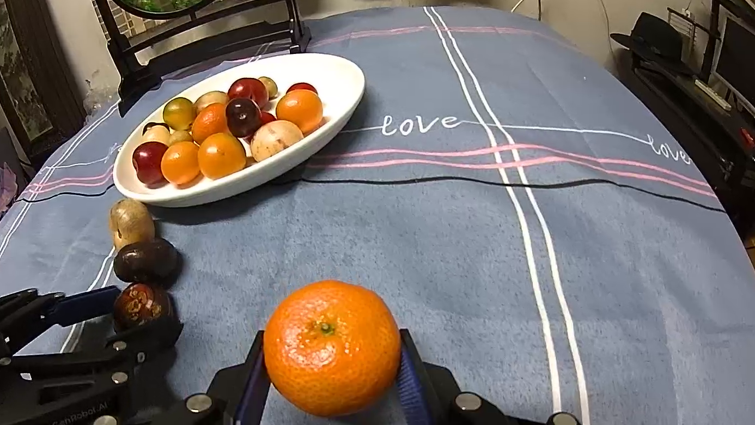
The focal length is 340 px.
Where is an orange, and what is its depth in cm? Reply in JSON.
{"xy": [332, 340], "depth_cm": 9.3}
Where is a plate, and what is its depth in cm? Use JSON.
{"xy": [338, 82], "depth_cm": 30.2}
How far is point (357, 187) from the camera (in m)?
0.220
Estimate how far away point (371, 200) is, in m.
0.210
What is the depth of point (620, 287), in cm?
13.4
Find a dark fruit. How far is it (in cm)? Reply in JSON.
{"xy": [147, 155], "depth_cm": 24.9}
